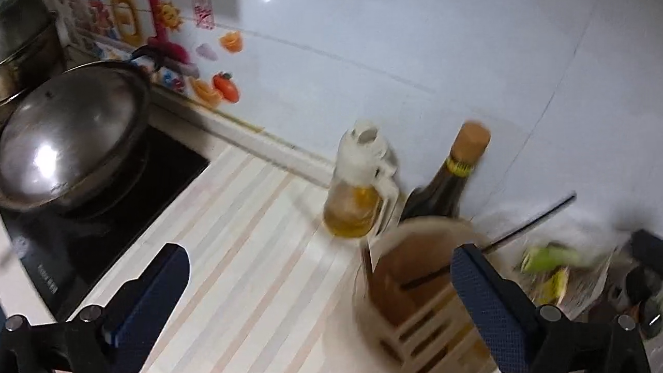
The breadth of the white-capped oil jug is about 0.083 m.
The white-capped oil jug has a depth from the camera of 0.382 m.
